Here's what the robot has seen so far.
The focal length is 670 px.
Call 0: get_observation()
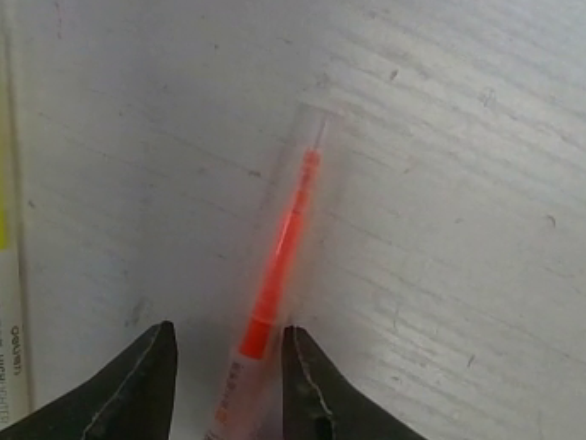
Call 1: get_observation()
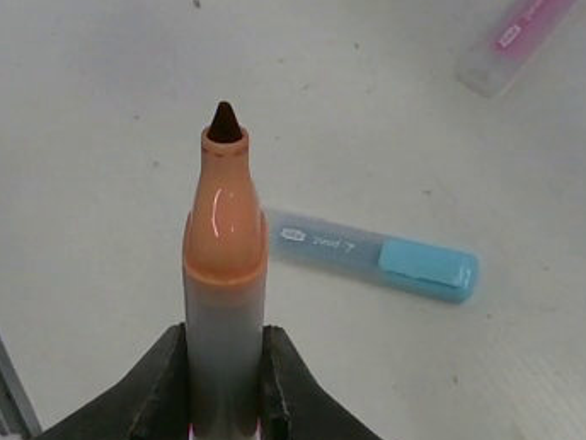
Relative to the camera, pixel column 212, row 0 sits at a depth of four hundred twelve millimetres.
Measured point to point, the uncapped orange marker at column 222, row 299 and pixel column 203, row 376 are twenty-two millimetres apart.
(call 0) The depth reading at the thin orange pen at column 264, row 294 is one hundred forty-seven millimetres.
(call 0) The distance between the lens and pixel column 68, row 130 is one hundred thirty-seven millimetres.
